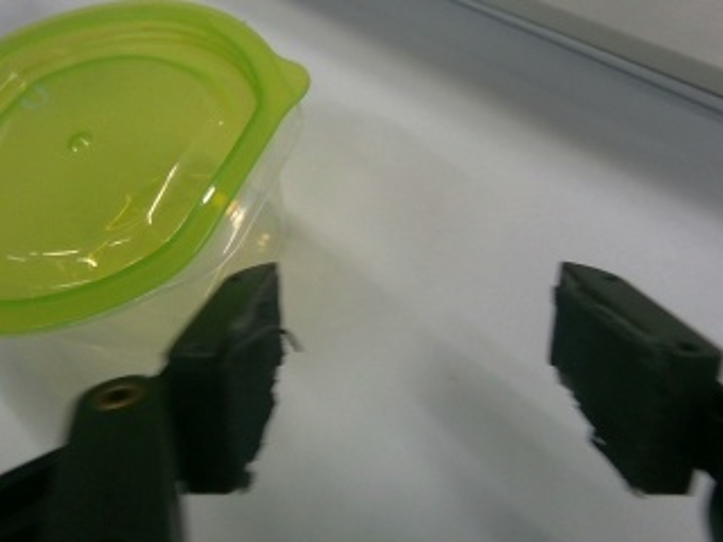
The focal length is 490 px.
Depth comparison between the spot at pixel (349, 231) and the spot at pixel (683, 516): which is farther?
a) the spot at pixel (349, 231) b) the spot at pixel (683, 516)
=> a) the spot at pixel (349, 231)
Compute the depth of the spot at pixel (421, 344) in camera coordinates.
a) 5.9 in b) 9.0 in
=> a) 5.9 in
Where along the depth axis is the spot at pixel (538, 382), counting from the camera?
a) 2.4 in b) 3.6 in c) 5.5 in d) 1.6 in
=> c) 5.5 in
I want the depth gap: how far behind the spot at pixel (654, 477) is the spot at pixel (154, 355)?
a) 6.7 in b) 3.6 in c) 1.1 in d) 2.0 in
=> b) 3.6 in
how far between the spot at pixel (421, 344) and the spot at pixel (683, 516)
a) 1.9 in b) 3.1 in
=> b) 3.1 in
depth of the spot at pixel (335, 378)
a) 5.8 in b) 3.9 in
=> a) 5.8 in
Calculate the distance from the spot at pixel (654, 477) to the spot at pixel (538, 382).
a) 9.2 in b) 6.1 in c) 2.7 in d) 4.1 in
=> c) 2.7 in
